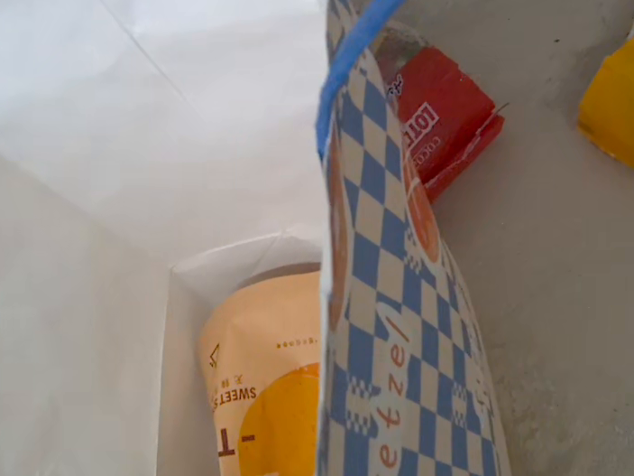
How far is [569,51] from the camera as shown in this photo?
0.41 m

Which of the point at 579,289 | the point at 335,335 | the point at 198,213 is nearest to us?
the point at 335,335

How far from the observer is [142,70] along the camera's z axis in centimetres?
21.1

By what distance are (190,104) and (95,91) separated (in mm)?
34

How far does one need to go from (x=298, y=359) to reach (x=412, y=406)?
0.16 m

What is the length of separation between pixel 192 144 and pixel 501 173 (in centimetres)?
22.1

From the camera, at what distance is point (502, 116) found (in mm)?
409

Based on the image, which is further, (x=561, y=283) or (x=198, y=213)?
(x=561, y=283)

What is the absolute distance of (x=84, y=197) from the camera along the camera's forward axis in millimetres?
273

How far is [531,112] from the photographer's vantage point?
0.40 m

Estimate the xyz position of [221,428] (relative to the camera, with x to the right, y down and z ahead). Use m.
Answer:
(-0.047, 0.085, 0.300)

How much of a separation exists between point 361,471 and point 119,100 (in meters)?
0.16

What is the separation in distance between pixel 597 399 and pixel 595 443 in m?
0.02

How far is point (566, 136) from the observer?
0.39m

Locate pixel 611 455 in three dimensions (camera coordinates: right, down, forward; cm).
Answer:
(14.5, 10.0, 30.8)

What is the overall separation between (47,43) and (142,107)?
4.0 cm

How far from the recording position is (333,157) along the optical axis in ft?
0.41

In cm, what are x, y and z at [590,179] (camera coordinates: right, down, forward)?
(16.5, -3.4, 36.9)

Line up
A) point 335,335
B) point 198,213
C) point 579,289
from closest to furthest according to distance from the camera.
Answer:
1. point 335,335
2. point 198,213
3. point 579,289

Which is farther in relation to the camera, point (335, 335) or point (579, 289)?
point (579, 289)

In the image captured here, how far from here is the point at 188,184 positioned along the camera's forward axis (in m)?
0.28

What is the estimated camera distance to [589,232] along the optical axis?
35.5 centimetres

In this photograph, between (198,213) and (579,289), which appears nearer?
(198,213)
